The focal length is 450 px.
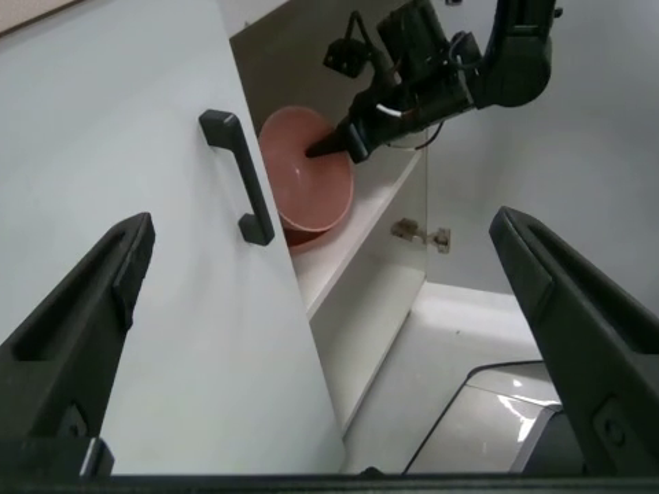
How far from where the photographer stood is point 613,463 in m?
0.09

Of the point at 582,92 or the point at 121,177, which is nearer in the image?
the point at 121,177

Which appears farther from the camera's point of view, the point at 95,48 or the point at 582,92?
the point at 582,92

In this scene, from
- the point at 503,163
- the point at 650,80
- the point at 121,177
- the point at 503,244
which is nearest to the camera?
the point at 503,244

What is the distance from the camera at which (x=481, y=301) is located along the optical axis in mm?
947

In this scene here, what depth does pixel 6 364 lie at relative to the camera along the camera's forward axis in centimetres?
7.1

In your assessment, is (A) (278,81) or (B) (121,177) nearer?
(B) (121,177)

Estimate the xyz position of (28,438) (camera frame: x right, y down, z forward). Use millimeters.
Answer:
(-44, 28, 61)

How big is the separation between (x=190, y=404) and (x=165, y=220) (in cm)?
12.6

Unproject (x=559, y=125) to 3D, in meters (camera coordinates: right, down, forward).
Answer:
(0.294, -0.156, 0.601)

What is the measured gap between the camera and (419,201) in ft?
2.45

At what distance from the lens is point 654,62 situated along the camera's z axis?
0.53 meters

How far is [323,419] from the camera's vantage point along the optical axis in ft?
1.68

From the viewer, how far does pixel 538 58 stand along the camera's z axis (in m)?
0.41

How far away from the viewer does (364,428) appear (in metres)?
0.77

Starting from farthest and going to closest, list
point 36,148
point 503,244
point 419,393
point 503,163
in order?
point 419,393 → point 503,163 → point 36,148 → point 503,244

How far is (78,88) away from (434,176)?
23.32 inches

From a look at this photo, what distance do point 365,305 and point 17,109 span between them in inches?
27.61

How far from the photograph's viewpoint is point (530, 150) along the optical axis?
63.3 centimetres

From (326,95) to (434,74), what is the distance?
272mm

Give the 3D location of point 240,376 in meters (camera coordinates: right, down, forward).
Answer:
(-0.068, 0.098, 0.333)

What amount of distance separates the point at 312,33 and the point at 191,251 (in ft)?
1.61

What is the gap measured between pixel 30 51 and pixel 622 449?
0.691ft
